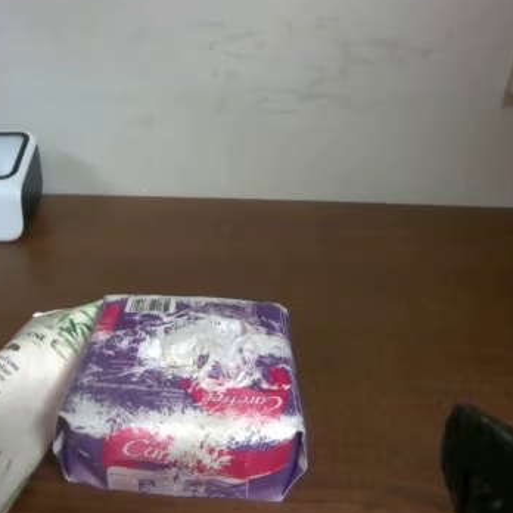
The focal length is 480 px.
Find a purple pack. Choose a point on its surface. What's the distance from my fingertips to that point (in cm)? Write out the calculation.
Where the fingertips would meet: at (192, 430), depth ≈ 9.5 cm
Purple pack: at (179, 423), depth ≈ 24.0 cm
Ahead = object depth - fingertip depth = 24.0 - 9.5 = 14.5 cm
Right of the fingertips ≈ -0.7 cm
Down from the fingertips ≈ 5.0 cm
Distance = √(ahead² + right² + down²) = √(14.5² + (-0.7)² + 5.0²) = 15.4 cm
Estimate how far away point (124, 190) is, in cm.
63.6
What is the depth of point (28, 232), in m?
0.55
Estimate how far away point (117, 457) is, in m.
0.25
